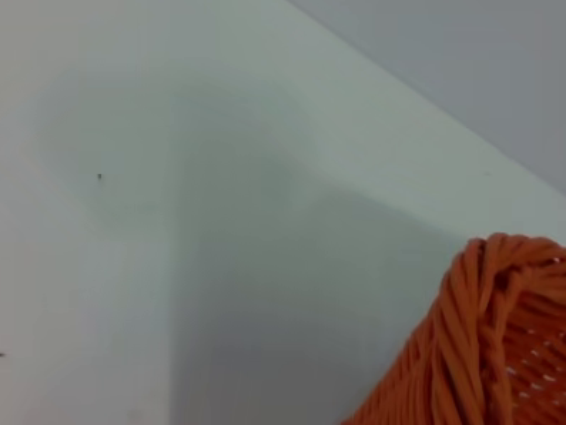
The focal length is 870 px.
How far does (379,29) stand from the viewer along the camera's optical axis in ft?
1.364

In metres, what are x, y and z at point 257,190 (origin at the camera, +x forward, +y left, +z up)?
(0.334, 0.010, 0.009)

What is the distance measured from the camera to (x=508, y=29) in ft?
1.369

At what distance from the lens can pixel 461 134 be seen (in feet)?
1.558

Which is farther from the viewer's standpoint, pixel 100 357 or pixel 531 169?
pixel 531 169

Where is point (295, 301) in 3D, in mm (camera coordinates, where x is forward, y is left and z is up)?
(323, -5, -33)

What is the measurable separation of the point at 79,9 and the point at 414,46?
0.592 feet

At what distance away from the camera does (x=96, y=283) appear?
0.263 meters

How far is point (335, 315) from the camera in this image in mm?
334

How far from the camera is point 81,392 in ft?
0.803

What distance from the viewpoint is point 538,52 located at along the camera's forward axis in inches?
16.90

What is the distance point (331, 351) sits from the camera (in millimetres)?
324

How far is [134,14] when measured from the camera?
1.075 feet

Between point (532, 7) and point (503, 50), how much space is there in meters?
0.028

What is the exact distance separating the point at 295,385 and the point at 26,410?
0.104 metres

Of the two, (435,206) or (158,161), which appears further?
(435,206)

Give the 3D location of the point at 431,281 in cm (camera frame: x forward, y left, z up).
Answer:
(39.0, -6.6, -3.1)

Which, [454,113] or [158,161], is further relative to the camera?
[454,113]

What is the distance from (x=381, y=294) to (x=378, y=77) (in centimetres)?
12.8

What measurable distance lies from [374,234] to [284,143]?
2.23 inches

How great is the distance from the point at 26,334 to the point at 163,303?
5.1cm
